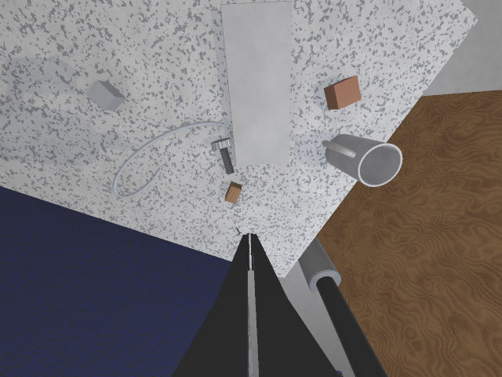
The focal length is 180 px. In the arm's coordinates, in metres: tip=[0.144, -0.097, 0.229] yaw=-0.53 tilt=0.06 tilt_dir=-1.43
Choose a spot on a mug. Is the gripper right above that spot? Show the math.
Mug: pixel (372, 166)
Where the gripper would land: (242, 155)
Offset right in the image ≈ 0.227 m
Offset up in the image ≈ -0.018 m
Image right, in the arm's axes = (cos(yaw), sin(yaw)) = (cos(-0.53), sin(-0.53)) = (0.863, -0.506)
Image up, in the arm's axes = (-sin(yaw), cos(yaw)) = (0.506, 0.863)
Move = offset right × image right + offset up × image up = 0.227 × (0.863, -0.506) + (-0.018) × (0.506, 0.863) = (0.187, -0.130) m
Goal = tip + move = (0.144, -0.097) + (0.187, -0.130) = (0.331, -0.227) m
Distance to move = √(0.187² + (-0.130)²) = 0.228 m
Lined up (within 0.02 m)? 0.228 ≥ 0.02, so no
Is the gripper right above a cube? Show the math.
Cube: pixel (343, 93)
Where the gripper would land: (242, 155)
Offset right in the image ≈ 0.166 m
Offset up in the image ≈ 0.098 m
Image right, in the arm's axes = (cos(yaw), sin(yaw)) = (cos(-0.53), sin(-0.53)) = (0.863, -0.506)
Image up, in the arm's axes = (-sin(yaw), cos(yaw)) = (0.506, 0.863)
Move = offset right × image right + offset up × image up = 0.166 × (0.863, -0.506) + 0.098 × (0.506, 0.863) = (0.193, 0.001) m
Goal = tip + move = (0.144, -0.097) + (0.193, 0.001) = (0.337, -0.096) m
Distance to move = √(0.193² + 0.001²) = 0.193 m
Lined up (within 0.02 m)? 0.193 ≥ 0.02, so no
